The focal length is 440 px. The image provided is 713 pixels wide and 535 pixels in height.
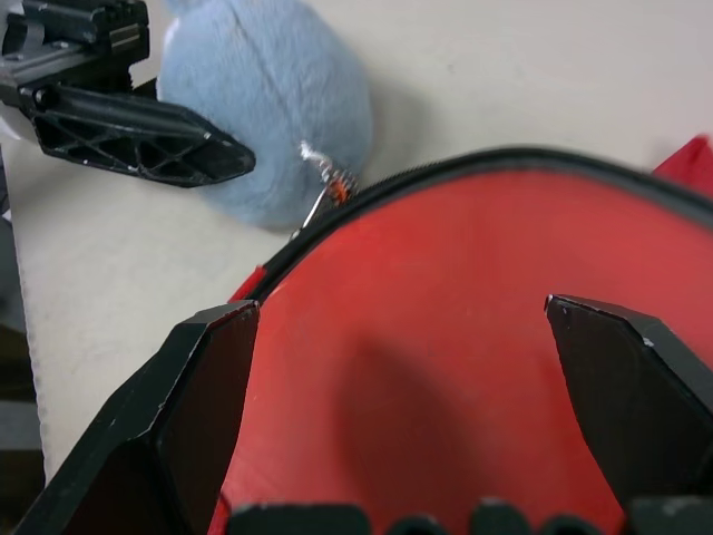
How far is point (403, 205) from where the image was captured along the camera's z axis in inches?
5.82

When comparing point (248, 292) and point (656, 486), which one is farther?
point (248, 292)

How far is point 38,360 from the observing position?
189mm

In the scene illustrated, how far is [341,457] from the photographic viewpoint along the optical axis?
0.110 metres

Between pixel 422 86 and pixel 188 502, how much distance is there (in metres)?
0.205

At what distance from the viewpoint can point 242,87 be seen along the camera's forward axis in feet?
0.482

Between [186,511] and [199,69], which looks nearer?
[186,511]

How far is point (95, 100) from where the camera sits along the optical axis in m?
0.156

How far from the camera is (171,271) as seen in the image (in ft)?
0.638

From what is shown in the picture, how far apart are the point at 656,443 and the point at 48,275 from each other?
249 mm

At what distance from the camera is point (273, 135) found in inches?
6.07

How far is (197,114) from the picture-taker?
0.152 metres

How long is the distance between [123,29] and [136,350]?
0.132 metres

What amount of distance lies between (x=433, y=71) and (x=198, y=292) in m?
0.156

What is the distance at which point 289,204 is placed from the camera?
17.0cm

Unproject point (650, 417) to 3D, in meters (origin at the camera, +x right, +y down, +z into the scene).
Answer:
(0.047, 0.024, 0.068)

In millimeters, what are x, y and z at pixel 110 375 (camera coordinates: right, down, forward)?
(-97, 44, 176)

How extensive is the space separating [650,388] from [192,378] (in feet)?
0.232

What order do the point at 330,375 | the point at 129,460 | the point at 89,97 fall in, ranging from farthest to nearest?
the point at 89,97 > the point at 330,375 > the point at 129,460

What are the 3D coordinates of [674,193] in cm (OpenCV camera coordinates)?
(9.6, -2.2, 12.8)

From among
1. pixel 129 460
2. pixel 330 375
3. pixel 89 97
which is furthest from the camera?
pixel 89 97

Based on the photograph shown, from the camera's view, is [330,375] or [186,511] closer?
[186,511]

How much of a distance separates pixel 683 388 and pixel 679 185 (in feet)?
0.304
